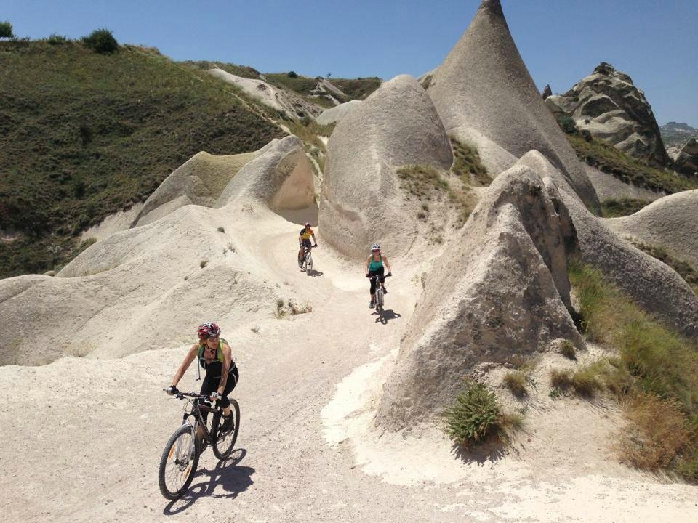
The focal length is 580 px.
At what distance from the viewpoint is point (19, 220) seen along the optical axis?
1404 inches

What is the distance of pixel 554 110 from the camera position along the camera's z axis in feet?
159

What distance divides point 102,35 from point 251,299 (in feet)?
164

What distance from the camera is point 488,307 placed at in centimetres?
694

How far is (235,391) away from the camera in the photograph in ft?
30.8

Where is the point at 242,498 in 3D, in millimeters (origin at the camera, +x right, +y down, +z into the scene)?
(-1077, 2401, 5898)

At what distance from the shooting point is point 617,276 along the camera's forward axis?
1037cm

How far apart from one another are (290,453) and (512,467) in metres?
2.60

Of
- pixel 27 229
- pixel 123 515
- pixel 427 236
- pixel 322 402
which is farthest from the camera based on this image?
pixel 27 229

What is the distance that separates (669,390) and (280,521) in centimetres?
470

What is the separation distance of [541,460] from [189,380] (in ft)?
20.1

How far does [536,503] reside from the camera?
5.07 m

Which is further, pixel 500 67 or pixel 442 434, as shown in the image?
pixel 500 67

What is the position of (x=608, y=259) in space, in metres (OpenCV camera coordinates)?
(4.64, -0.03, 10.45)

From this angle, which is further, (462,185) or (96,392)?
(462,185)

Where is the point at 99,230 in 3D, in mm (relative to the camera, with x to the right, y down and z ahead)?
(-14978, -1853, 34969)

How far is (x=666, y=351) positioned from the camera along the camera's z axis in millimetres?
7535

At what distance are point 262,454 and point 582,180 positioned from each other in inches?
892

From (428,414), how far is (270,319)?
701cm

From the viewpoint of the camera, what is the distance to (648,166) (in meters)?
40.1

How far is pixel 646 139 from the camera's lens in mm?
45938

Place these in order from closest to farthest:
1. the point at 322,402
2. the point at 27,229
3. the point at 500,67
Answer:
the point at 322,402
the point at 500,67
the point at 27,229

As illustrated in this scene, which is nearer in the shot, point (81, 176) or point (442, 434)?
point (442, 434)
